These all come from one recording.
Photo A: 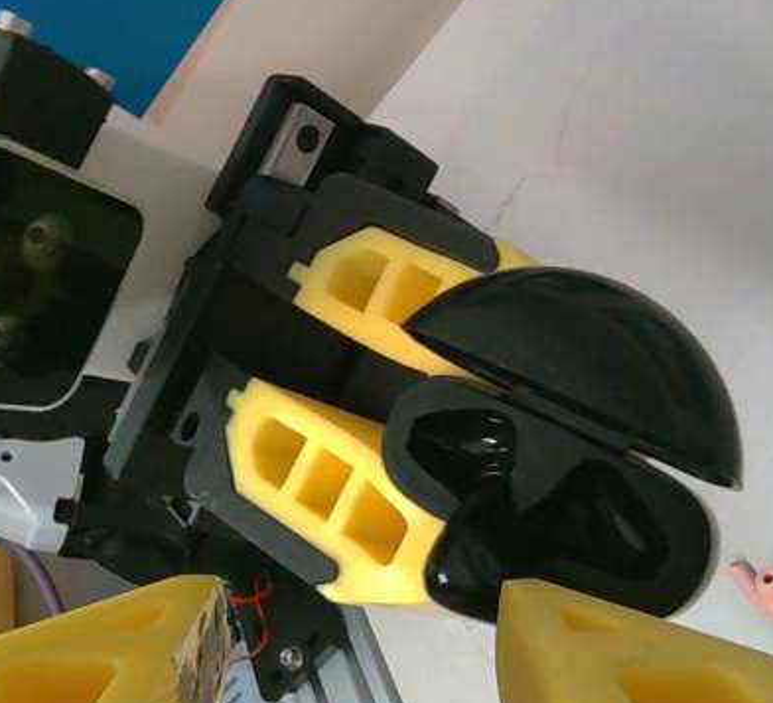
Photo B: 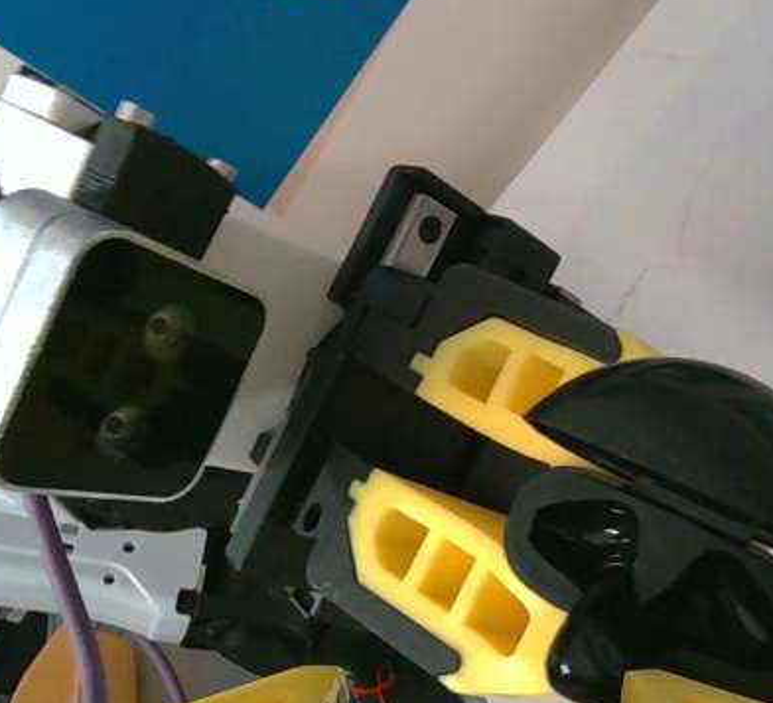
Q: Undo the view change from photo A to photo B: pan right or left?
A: right
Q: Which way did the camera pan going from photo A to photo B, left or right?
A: left
